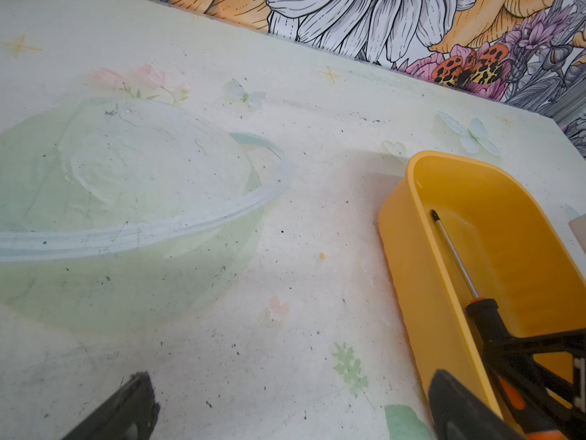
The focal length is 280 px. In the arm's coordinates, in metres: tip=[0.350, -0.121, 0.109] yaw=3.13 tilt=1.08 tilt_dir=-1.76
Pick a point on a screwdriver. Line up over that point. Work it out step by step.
Screwdriver: pixel (538, 427)
Going straight down, the gripper lands at: (240, 409)
Error right in the image ≈ 0.213 m
Error up in the image ≈ -0.011 m
Image right, in the arm's axes = (cos(yaw), sin(yaw)) = (cos(3.13), sin(3.13)) = (-1.000, 0.012)
Image up, in the arm's axes = (-sin(yaw), cos(yaw)) = (-0.012, -1.000)
Move = error right · image right + error up · image up = 0.213 · (-1.000, 0.012) + (-0.011) · (-0.012, -1.000) = (-0.213, 0.014) m
Goal = tip + move = (0.350, -0.121) + (-0.213, 0.014) = (0.137, -0.107) m
Distance to move = √((-0.213)² + 0.014²) = 0.213 m
Lined up already (within 0.02 m)? 0.213 ≥ 0.02, so no
